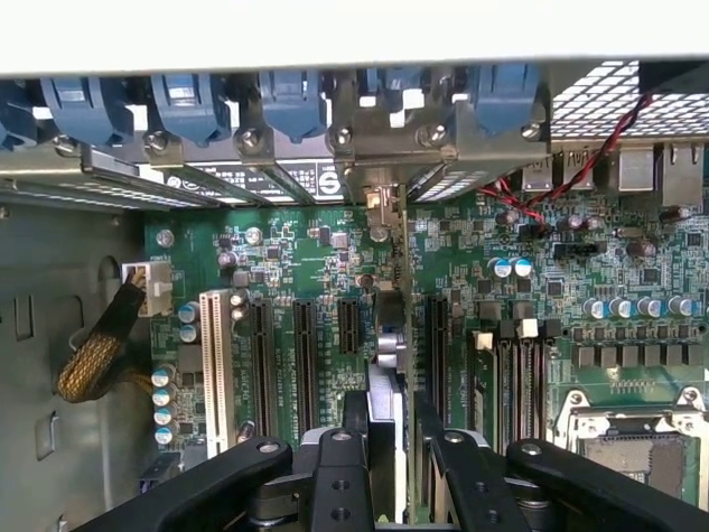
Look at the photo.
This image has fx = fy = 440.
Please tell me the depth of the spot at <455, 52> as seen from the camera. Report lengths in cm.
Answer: 5.4 centimeters
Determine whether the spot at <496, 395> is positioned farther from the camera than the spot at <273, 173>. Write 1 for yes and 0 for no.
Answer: 1
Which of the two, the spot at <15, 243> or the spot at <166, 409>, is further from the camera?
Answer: the spot at <166, 409>
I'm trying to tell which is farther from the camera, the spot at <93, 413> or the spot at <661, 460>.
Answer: the spot at <661, 460>
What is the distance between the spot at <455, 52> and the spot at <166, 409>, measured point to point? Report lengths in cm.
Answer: 20.4 centimeters
